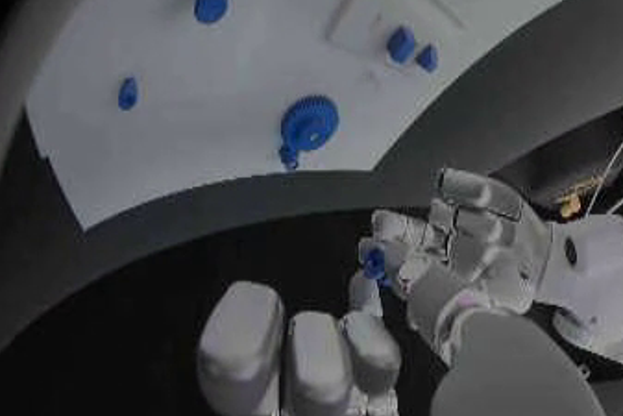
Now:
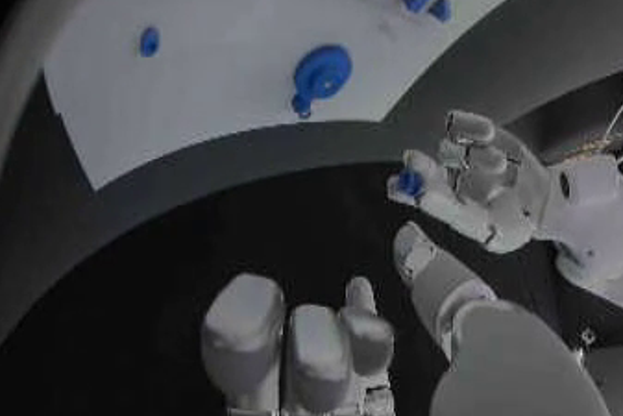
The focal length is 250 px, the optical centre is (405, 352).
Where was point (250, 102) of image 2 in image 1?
[237, 152]
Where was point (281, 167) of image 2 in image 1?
[272, 214]
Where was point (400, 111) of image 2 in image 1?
[390, 161]
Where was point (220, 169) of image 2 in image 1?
[210, 215]
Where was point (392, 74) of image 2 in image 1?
[381, 125]
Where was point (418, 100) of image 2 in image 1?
[408, 150]
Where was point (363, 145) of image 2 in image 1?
[354, 193]
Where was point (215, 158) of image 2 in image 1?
[204, 204]
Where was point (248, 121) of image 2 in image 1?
[236, 170]
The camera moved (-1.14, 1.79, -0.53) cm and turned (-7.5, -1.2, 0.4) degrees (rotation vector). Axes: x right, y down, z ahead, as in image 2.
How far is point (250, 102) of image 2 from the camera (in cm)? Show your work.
Same point in image 1: (237, 152)
Lens distortion: too large to triangulate
Estimated depth ≈ 17.5 cm
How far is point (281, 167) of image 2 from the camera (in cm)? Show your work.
Same point in image 1: (272, 214)
Lens distortion: too large to triangulate
Estimated depth ≈ 33.2 cm
